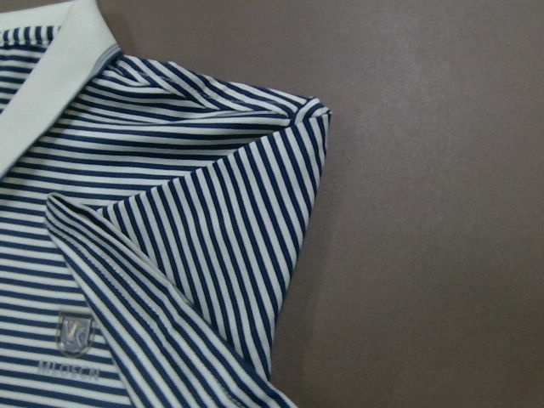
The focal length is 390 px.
> In this picture, how far from the camera is the surface at (402, 147)?
~7.7 inches
> Find the distance between the surface at (265, 140) and the camera.
~7.5 inches
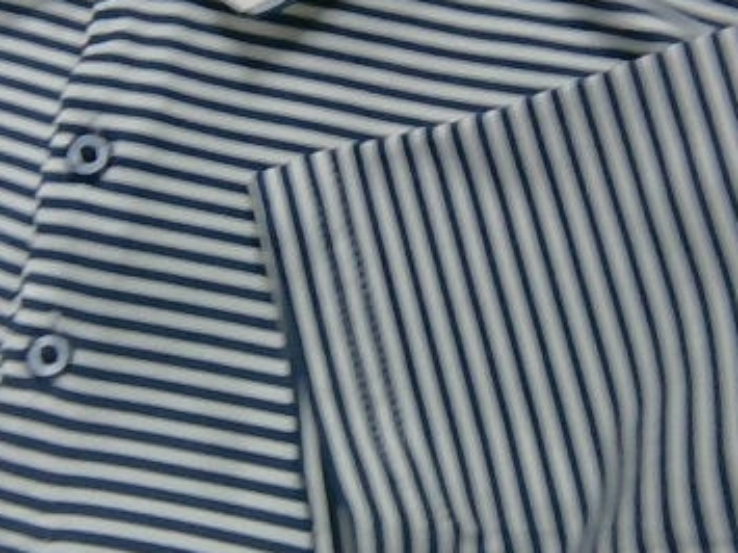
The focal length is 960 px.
> In this picture, how far from the camera is the surface at (406, 410)?
~8.7 inches
> Find the distance between the surface at (716, 223) and the camera.
~8.2 inches
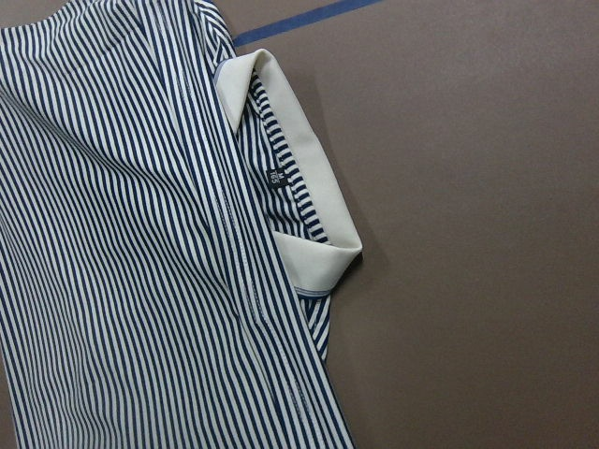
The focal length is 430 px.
> In this picture, how far from the camera is the surface at (477, 296)?
~10.6 inches
> Find the distance between the surface at (368, 88) and the camera.
~11.9 inches
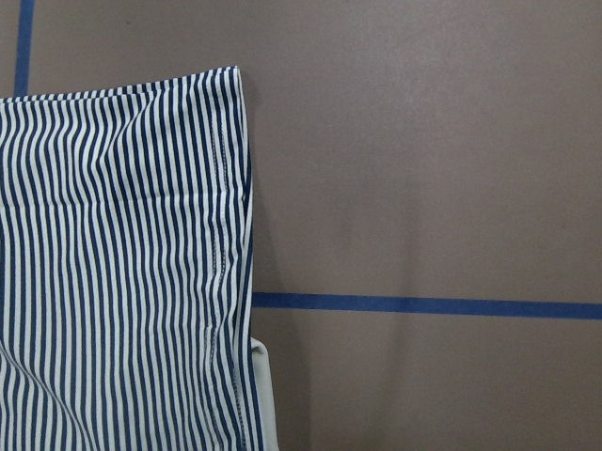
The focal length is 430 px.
> In this picture, how far from the camera is the surface at (310, 78)?
~11.4 inches
> Find the distance between the surface at (56, 357) and the camera.
~10.9 inches
